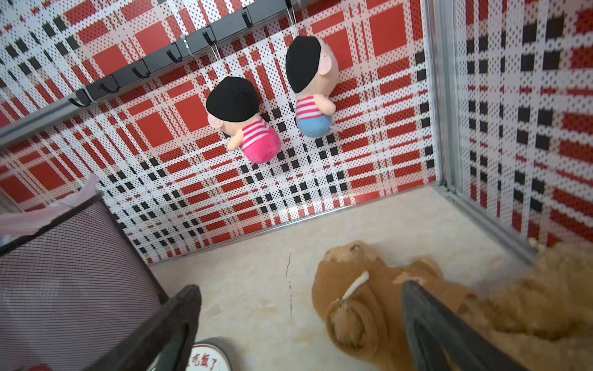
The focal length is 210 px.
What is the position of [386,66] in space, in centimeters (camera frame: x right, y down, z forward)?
(19.2, -23.7, 45.3)

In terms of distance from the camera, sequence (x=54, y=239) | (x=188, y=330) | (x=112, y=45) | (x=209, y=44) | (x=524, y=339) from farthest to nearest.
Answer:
(x=112, y=45), (x=209, y=44), (x=54, y=239), (x=524, y=339), (x=188, y=330)

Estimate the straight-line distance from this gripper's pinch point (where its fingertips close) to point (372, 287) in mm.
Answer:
177

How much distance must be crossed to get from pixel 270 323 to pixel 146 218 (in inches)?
20.99

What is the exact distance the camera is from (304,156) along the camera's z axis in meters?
0.56

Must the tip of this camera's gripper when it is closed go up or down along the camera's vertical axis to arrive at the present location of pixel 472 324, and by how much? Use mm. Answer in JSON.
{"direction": "down", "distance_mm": 68}

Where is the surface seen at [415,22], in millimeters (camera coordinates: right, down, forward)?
(235, -302, 418)

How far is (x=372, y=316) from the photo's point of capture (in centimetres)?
20.1

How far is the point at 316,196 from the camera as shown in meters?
0.60

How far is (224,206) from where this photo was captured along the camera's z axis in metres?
0.63

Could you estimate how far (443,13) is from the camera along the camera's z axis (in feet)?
1.26

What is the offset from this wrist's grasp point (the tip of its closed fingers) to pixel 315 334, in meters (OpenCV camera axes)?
(0.025, 0.165, 0.221)

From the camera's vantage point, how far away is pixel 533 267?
20.5cm

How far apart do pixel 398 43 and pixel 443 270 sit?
41.7 centimetres

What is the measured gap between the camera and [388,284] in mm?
240

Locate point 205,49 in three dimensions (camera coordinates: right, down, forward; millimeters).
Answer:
(-189, -251, 420)

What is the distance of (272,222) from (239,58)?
419 millimetres

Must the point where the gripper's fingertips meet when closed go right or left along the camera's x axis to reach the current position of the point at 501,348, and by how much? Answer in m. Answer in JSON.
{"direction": "right", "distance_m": 0.155}

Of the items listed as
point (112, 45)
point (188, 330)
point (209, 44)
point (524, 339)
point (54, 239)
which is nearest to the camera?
point (188, 330)

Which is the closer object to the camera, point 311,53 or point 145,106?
point 311,53

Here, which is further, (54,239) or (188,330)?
(54,239)

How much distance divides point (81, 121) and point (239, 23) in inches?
19.00

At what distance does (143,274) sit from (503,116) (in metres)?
0.68

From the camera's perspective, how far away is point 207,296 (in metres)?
0.47

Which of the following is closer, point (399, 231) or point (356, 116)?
point (399, 231)

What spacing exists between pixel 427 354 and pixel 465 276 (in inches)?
12.34

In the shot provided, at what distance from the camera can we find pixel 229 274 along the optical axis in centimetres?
50.6
